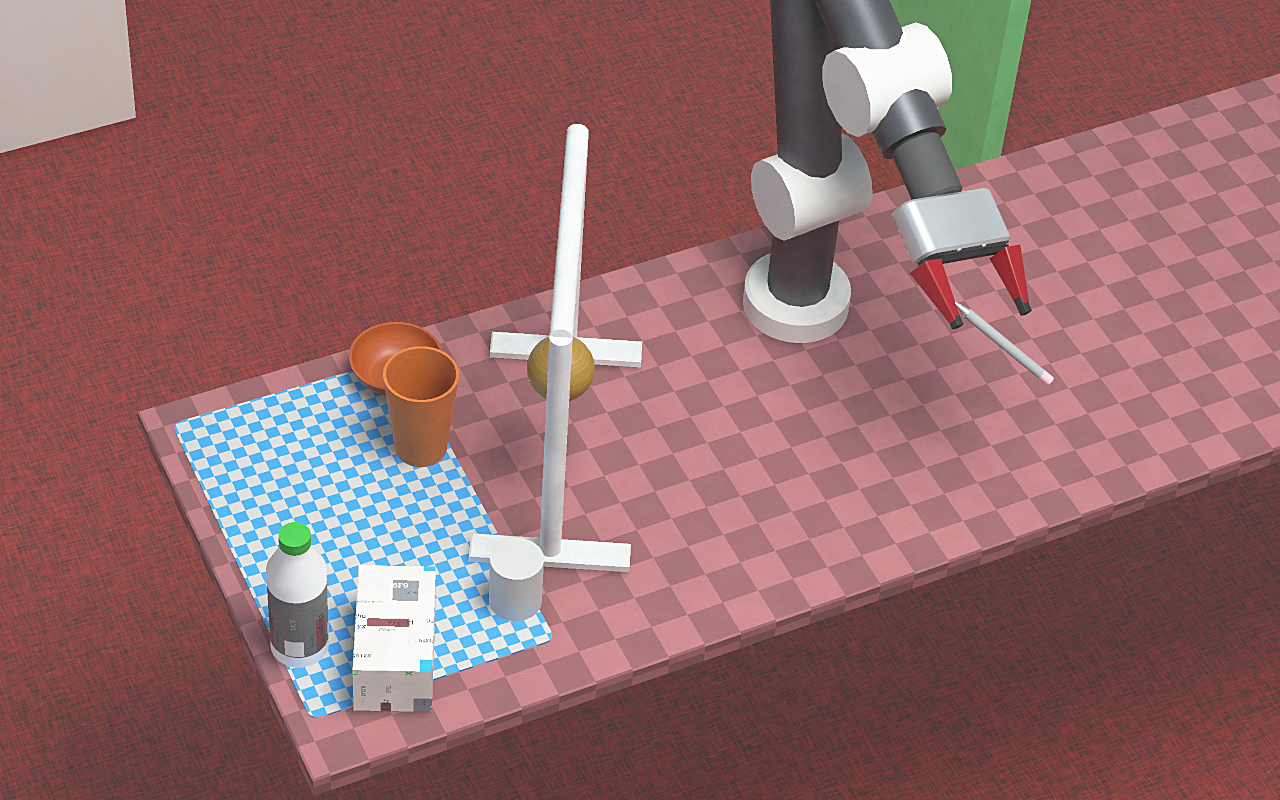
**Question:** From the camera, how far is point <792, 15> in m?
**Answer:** 2.97 m.

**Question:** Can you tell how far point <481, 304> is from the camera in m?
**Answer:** 4.33 m.

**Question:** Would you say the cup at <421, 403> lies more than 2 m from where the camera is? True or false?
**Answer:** True.

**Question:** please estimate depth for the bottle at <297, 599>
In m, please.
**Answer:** 2.81 m.

